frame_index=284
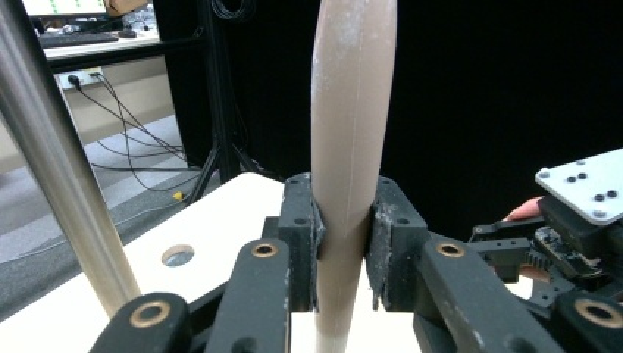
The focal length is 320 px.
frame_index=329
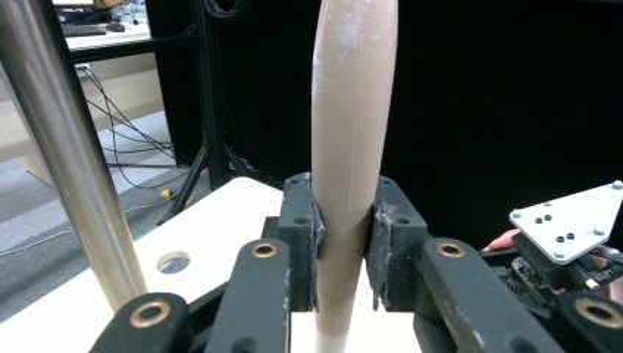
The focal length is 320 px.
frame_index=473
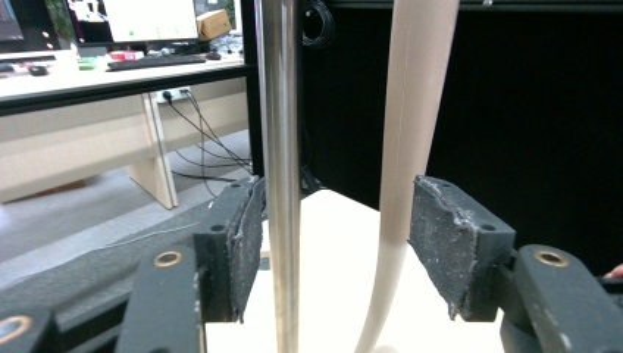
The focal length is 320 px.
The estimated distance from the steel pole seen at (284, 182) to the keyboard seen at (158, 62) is 1.529 m.
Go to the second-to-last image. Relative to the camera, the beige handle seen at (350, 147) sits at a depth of 0.079 m.
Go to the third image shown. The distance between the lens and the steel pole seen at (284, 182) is 0.157 m.
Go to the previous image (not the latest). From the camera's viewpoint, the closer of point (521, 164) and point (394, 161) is point (521, 164).
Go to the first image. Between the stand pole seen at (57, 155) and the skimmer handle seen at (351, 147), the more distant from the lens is the stand pole.
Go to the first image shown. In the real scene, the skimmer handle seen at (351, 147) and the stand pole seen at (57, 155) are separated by 0.107 m, point to point.
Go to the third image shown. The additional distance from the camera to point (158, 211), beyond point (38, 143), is 0.475 m.
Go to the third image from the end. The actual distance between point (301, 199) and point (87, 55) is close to 1.090 m.
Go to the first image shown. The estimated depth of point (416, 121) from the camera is 0.976 m.
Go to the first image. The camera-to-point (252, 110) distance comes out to 1.350 m.
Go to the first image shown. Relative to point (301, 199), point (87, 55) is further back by 0.811 m.
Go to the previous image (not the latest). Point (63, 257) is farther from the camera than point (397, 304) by 1.137 m.
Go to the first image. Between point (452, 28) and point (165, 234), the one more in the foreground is point (165, 234).
